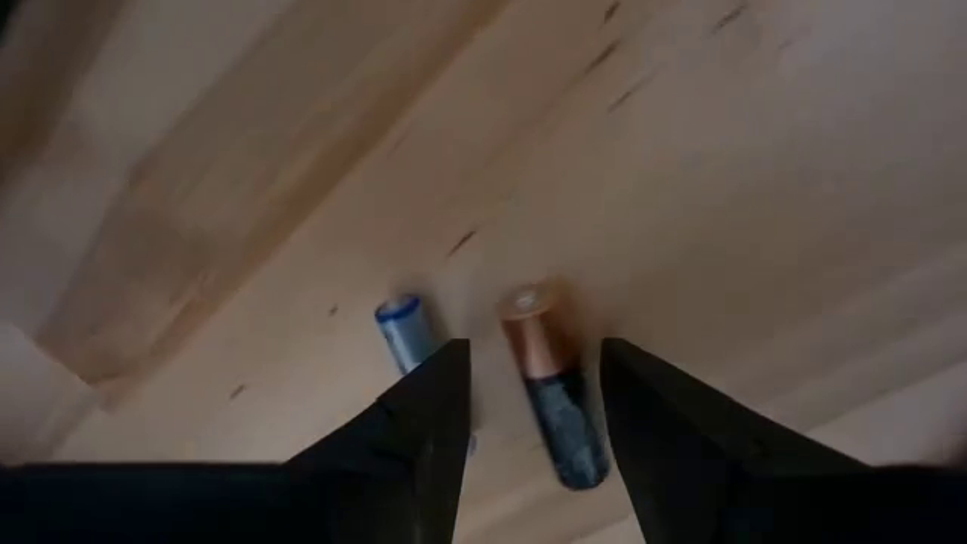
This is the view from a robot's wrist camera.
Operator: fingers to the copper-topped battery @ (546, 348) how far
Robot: 0.6 centimetres.
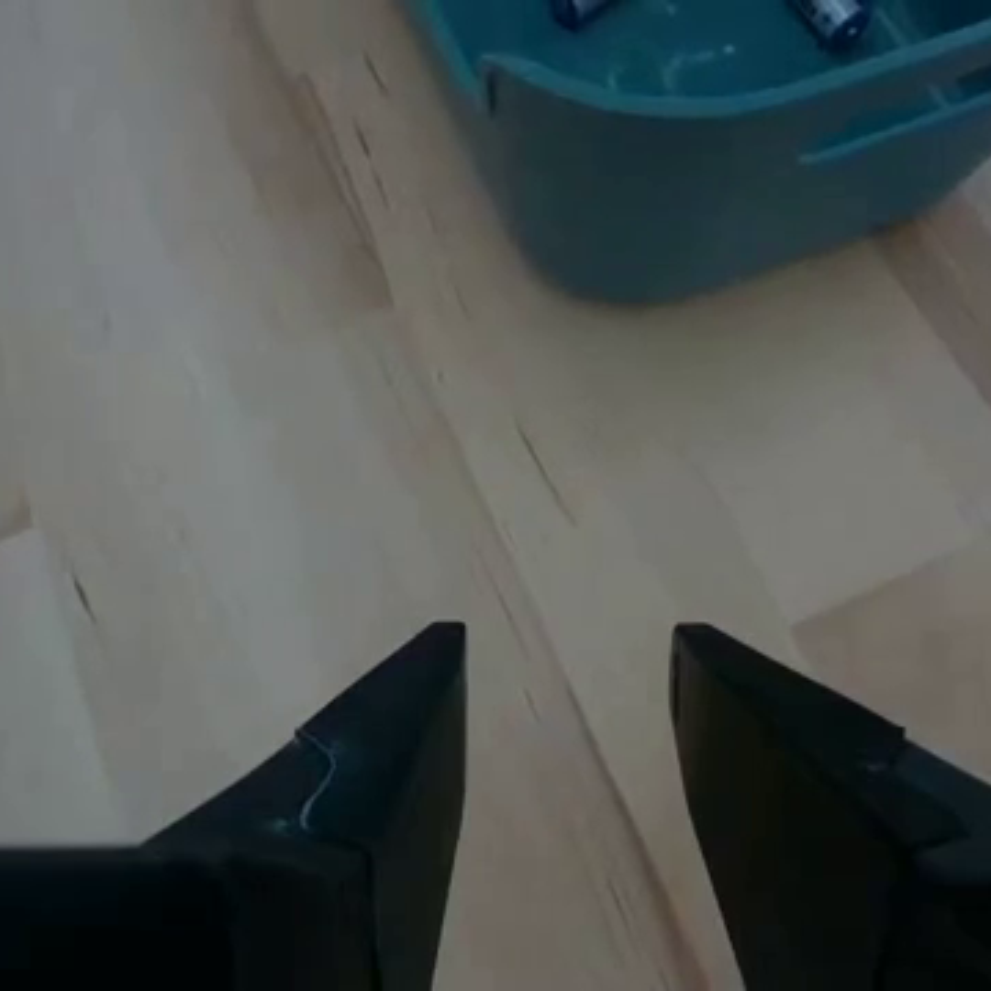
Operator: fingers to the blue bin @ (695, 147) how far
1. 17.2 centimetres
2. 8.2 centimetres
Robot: 2
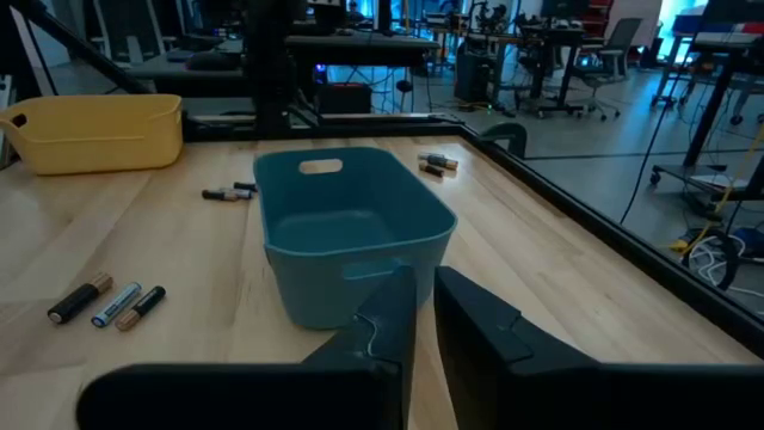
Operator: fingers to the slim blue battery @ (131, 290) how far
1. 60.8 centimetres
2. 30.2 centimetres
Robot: 2
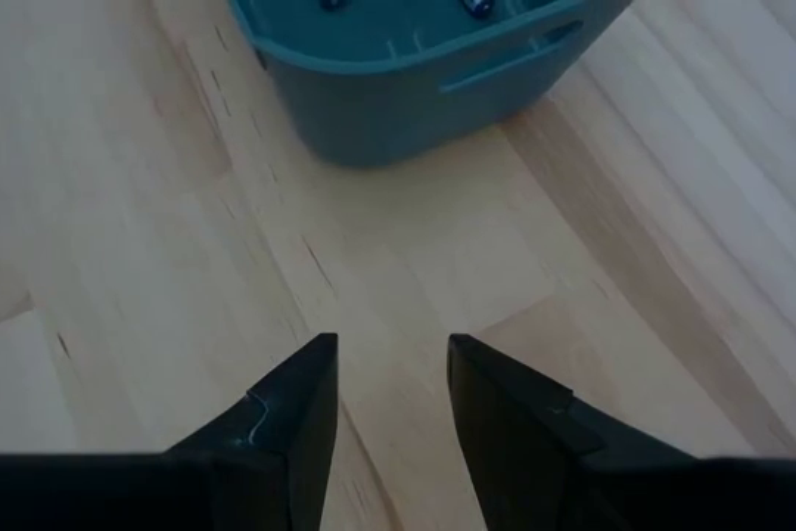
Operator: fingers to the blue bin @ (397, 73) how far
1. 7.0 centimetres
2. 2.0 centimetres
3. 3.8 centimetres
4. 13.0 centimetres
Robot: 1
